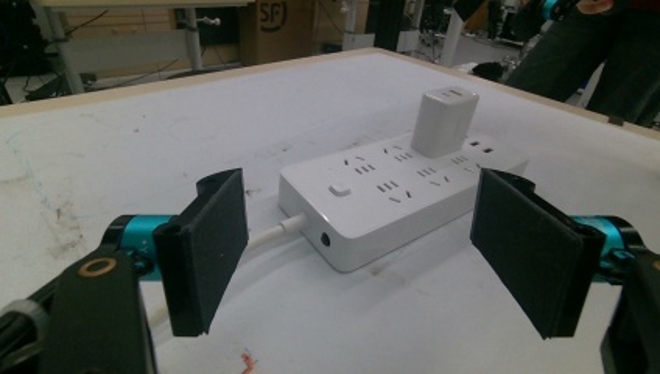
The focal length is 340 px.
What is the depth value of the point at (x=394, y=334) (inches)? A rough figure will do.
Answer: 7 in
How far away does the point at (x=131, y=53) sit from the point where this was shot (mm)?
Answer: 1637 mm
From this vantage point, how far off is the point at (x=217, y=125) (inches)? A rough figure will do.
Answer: 14 in
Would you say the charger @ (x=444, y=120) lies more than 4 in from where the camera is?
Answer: Yes
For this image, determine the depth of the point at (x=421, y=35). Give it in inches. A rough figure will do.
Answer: 120 in
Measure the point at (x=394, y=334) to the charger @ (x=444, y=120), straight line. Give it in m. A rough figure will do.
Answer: 0.17 m
